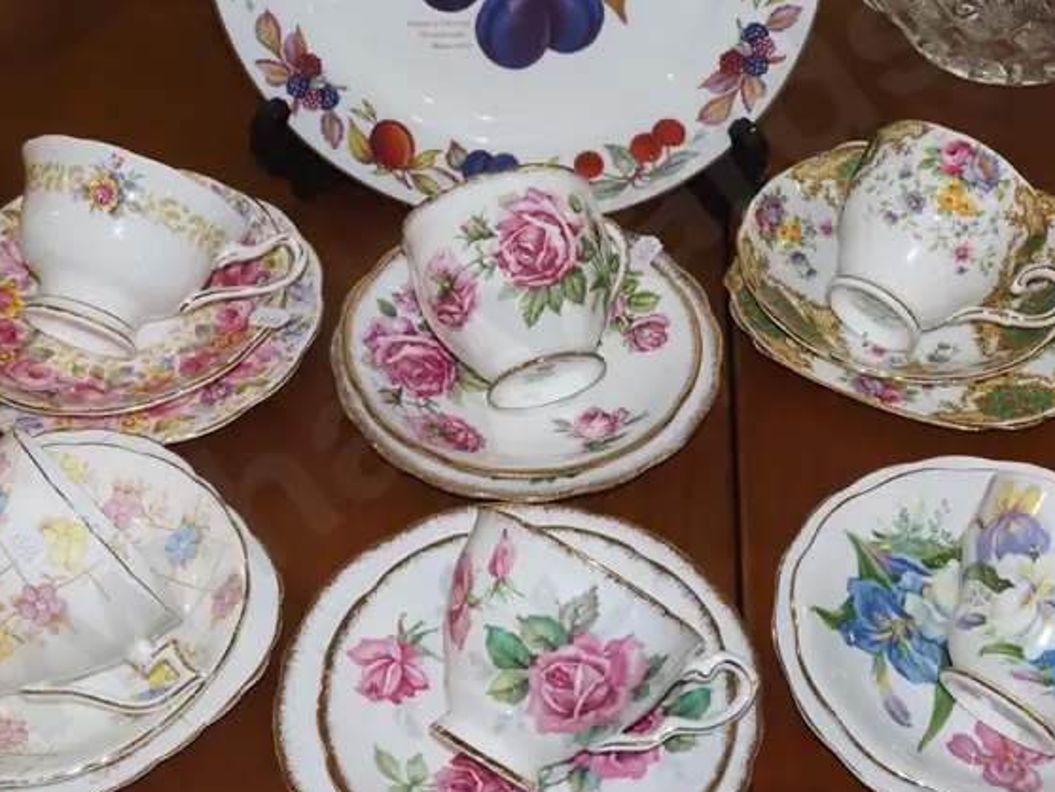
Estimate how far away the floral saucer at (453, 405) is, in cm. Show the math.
Endpoints: (330, 365), (723, 353)
Actual span ≈ 16.0 cm
Apparent span = √((723 − 330)² + (365 − 353)²) = 393 px
Focal length ≈ 1790 px
Distance from the camera = focal length × actual span ÷ apparent span = 1790 × 16.0 ÷ 393 = 72.9 cm
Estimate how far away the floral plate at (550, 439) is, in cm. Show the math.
Endpoints: (332, 359), (718, 361)
Actual span ≈ 15.7 cm
Apparent span = √((718 − 332)² + (361 − 359)²) = 386 px
Distance from the camera = focal length × actual span ÷ apparent span = 1790 × 15.7 ÷ 386 = 72.8 cm
